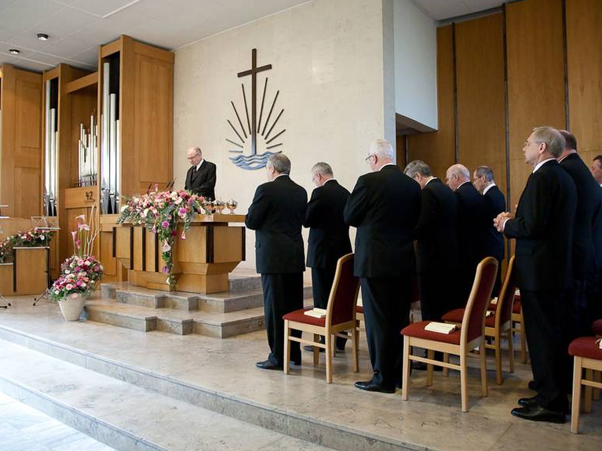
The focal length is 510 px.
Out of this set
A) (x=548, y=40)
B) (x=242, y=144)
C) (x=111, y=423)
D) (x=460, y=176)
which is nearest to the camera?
(x=111, y=423)

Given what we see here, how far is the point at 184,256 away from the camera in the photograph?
5463 mm

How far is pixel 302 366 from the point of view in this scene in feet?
12.3

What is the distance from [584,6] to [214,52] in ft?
16.9

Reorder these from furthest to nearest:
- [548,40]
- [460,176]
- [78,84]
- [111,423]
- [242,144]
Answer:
[78,84], [242,144], [548,40], [460,176], [111,423]

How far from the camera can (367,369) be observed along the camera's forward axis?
144 inches

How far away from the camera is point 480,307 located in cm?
293

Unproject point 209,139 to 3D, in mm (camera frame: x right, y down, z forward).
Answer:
(-1461, -1386, 8114)

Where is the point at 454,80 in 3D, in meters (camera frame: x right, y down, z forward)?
(2.18, -2.06, 7.19)

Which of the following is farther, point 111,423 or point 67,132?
point 67,132

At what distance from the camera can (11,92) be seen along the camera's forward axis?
30.5 feet

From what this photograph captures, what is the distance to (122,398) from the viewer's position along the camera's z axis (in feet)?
11.3

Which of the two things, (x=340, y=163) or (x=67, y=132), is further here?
(x=67, y=132)

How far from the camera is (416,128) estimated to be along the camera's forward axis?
7217mm

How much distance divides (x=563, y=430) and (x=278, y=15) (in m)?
6.38

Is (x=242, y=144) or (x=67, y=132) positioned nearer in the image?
(x=242, y=144)

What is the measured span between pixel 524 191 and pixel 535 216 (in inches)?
7.4

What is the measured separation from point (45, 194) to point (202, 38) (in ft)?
13.8

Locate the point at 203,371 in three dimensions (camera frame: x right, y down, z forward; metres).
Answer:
(-0.69, 1.03, 3.59)

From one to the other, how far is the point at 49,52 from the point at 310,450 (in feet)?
28.0

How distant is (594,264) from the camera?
2.85m

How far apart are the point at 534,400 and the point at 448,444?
673 mm

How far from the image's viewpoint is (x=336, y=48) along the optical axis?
6.54 m
